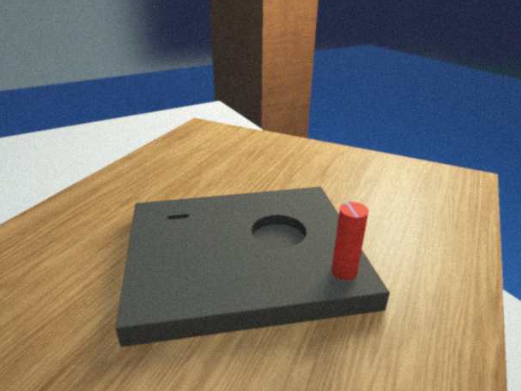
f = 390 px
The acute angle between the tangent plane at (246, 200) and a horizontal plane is 0 deg.
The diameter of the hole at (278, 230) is 0.05m.
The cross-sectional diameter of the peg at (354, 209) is 0.02m.
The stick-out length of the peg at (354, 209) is 0.05m.
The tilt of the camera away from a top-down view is 59 deg.
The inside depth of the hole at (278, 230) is 0.01m.
